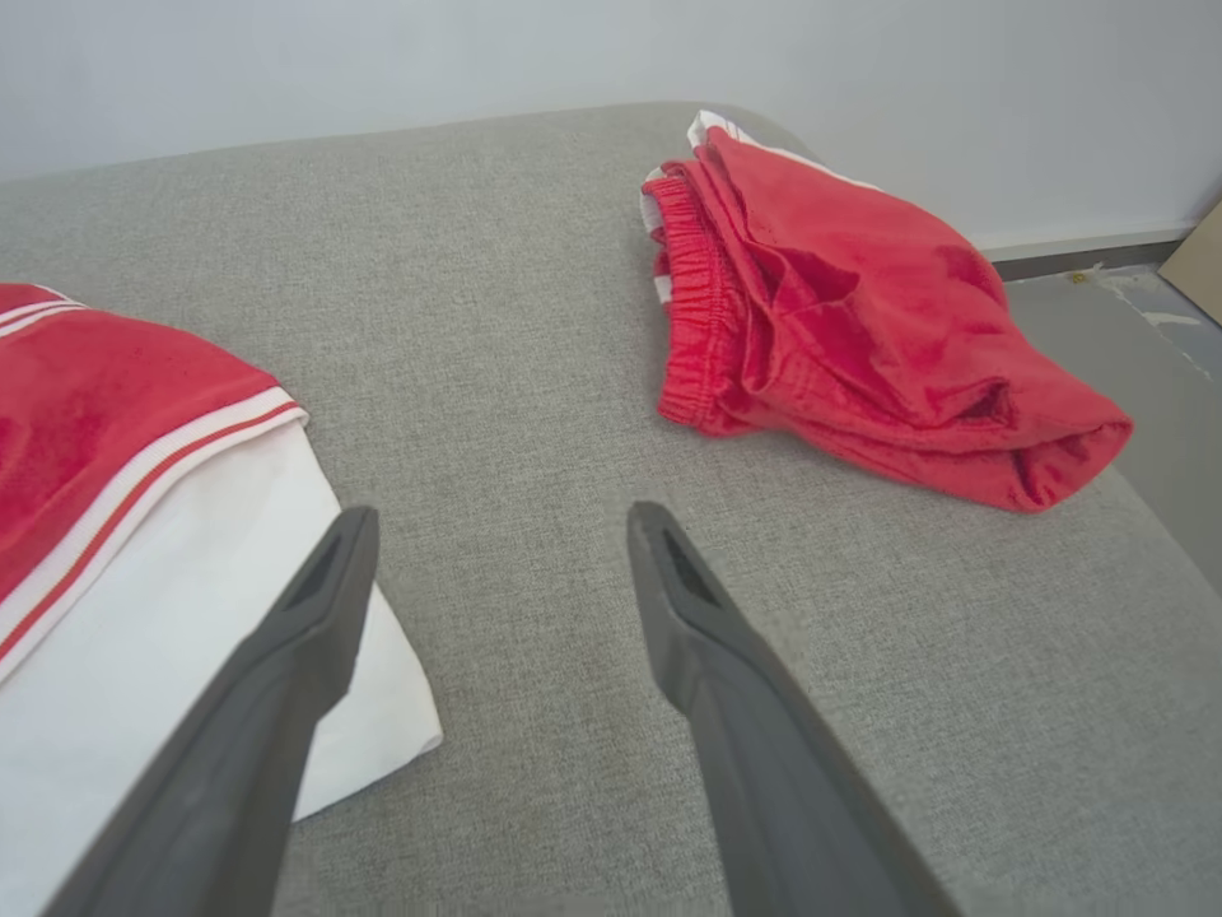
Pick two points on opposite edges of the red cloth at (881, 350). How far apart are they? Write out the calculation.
Actual span ≈ 16.9 cm
Edge pixels: (660, 256), (1117, 451)
Span in pixels = √((1117 − 660)² + (451 − 256)²) = 497 px
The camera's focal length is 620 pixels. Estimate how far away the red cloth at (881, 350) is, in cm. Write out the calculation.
Depth = focal length × actual span ÷ span in pixels = 620 × 16.9 ÷ 497 = 21.1 cm
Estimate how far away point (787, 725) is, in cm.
6.8
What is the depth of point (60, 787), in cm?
15.6
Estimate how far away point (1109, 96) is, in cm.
59.8
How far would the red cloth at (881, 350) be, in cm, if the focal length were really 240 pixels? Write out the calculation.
Depth = focal length × actual span ÷ span in pixels = 240 × 16.9 ÷ 497 = 8.2 cm
